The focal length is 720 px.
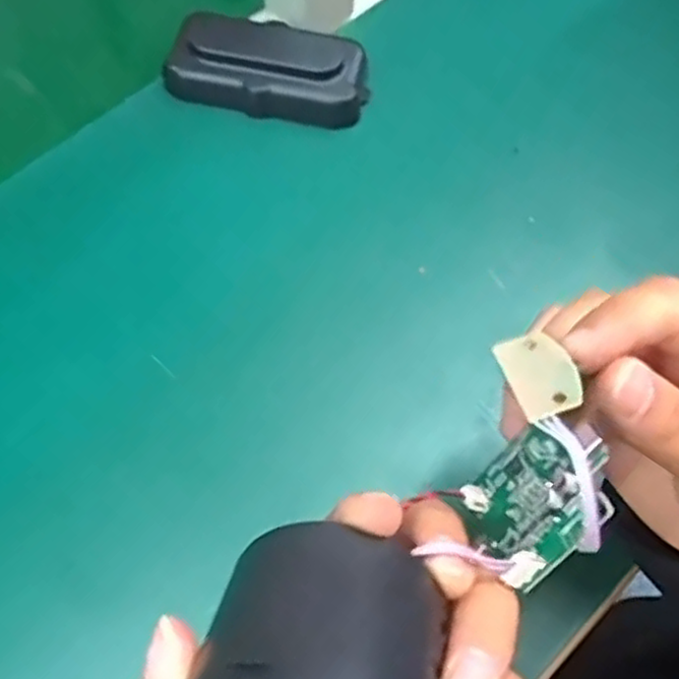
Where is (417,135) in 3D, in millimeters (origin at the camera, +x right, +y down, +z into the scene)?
(64, -167, 589)

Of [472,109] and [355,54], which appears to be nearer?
[355,54]

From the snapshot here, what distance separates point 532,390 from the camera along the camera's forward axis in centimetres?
17.1

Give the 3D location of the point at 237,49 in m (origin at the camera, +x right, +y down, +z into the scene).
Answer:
(-0.054, -0.154, 0.381)

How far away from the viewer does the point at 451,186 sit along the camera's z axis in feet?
1.975

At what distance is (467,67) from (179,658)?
51.8 centimetres

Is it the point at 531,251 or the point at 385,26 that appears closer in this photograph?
the point at 385,26

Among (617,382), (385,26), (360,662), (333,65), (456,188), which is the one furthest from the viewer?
(456,188)

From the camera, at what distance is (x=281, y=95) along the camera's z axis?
38.1 centimetres

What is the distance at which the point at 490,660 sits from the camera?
156 mm

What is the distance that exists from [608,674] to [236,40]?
0.376 meters

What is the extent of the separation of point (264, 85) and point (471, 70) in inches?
9.83

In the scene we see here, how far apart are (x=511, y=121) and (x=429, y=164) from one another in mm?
74

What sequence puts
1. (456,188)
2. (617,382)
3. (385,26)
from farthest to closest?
(456,188), (385,26), (617,382)

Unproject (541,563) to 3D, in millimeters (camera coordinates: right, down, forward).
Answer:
(50, 55, 178)

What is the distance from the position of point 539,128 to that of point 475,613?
0.495 meters

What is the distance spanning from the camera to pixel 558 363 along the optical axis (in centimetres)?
17.3

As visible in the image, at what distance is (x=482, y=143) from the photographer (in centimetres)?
59.3

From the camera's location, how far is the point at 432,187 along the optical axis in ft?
1.973

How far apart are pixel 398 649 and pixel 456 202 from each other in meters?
0.491

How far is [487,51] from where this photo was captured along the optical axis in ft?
1.839

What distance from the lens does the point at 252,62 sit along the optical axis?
14.97 inches

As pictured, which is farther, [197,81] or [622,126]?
[622,126]
